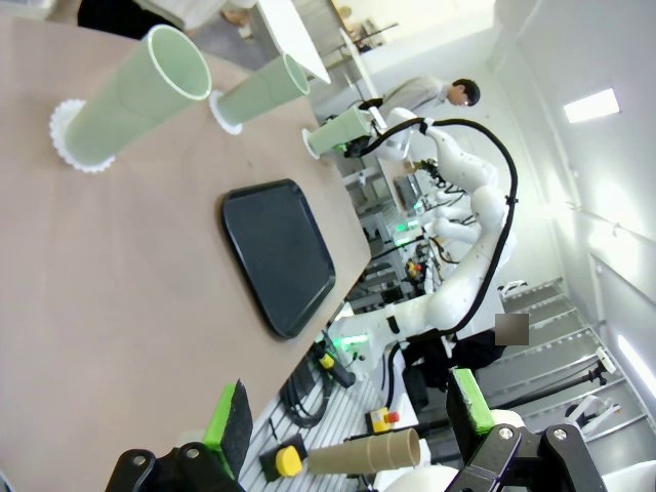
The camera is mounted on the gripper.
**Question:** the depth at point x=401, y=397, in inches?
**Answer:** 50.9 in

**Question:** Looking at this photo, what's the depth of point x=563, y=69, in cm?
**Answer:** 277.7 cm

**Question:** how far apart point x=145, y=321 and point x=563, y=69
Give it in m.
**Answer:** 3.913 m

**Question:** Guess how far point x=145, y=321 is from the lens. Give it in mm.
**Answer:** 370 mm

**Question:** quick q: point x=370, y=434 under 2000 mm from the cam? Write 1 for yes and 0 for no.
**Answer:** 1

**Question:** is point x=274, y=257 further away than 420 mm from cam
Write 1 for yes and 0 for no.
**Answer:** 1

